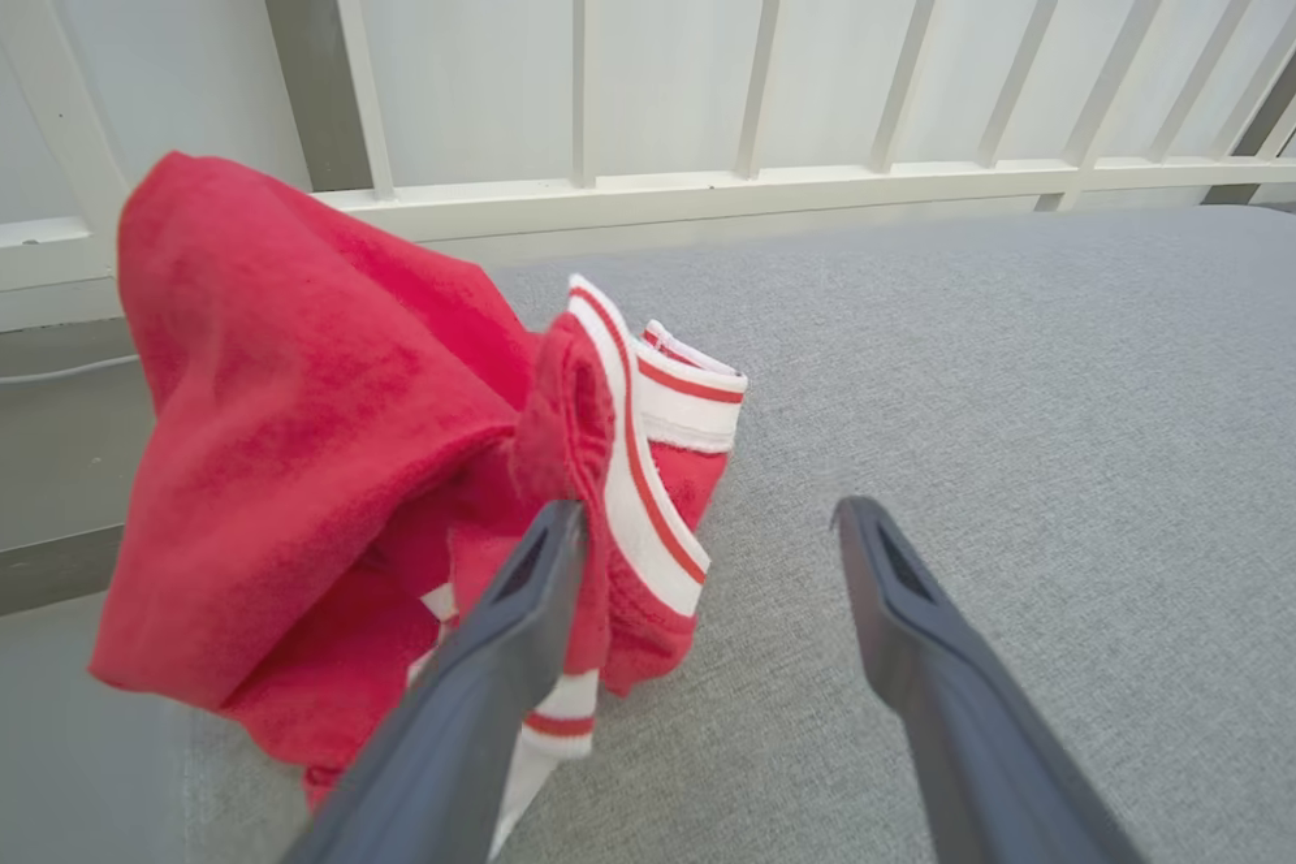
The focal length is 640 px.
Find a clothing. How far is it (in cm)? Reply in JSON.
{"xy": [297, 431], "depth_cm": 14.3}
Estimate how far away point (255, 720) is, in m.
0.152
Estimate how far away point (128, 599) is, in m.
0.144
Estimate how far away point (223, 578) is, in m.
0.136
